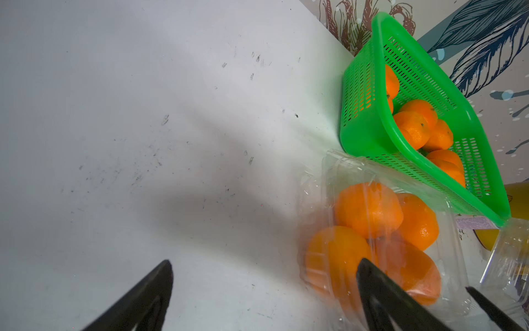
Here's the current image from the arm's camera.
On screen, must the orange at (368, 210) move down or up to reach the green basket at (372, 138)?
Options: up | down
up

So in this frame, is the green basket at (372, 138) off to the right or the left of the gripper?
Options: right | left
right

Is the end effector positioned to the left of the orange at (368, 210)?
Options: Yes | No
Yes

